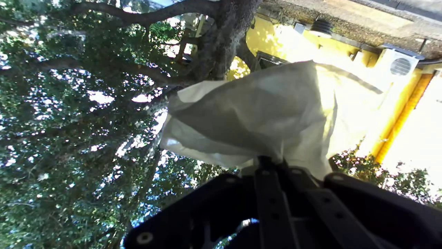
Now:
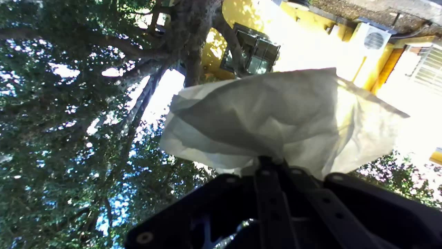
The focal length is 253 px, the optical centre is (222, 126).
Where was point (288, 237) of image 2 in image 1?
on the gripper
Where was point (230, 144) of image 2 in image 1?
moved
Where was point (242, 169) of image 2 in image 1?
moved
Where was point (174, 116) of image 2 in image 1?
moved
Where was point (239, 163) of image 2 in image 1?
moved
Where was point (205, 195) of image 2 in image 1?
on the gripper
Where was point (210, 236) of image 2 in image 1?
on the gripper
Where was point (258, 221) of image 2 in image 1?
on the gripper
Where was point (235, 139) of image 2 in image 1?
moved
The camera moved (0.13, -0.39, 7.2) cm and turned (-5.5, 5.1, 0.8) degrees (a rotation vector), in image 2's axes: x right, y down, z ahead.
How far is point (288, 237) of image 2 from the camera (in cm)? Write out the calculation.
Match in image 1: it moves with the camera, so can't triangulate
Depth ~ 7.8 cm
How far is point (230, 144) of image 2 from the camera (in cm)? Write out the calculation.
Match in image 1: it moved, so can't triangulate
Depth ~ 14.3 cm
